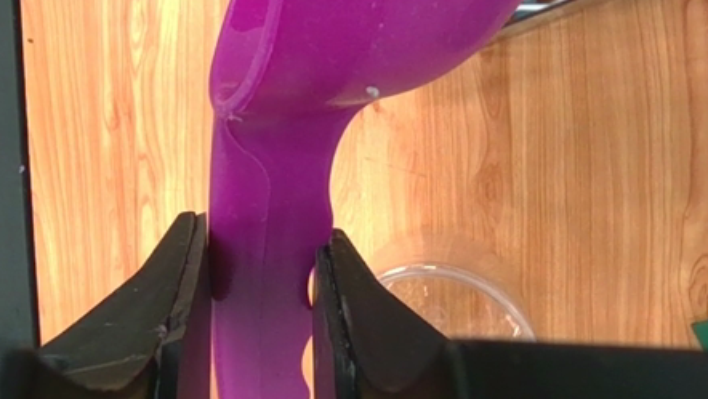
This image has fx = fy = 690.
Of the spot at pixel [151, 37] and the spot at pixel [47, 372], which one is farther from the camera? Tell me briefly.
The spot at pixel [151, 37], by depth.

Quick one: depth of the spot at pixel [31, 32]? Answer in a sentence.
It's about 38.3 centimeters away.

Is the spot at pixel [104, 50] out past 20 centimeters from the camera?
yep

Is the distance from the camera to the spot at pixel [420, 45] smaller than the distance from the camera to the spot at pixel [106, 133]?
yep

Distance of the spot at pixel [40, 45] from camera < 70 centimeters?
yep

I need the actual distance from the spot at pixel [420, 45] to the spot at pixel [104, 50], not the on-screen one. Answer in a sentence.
It comes to 32.8 centimeters.

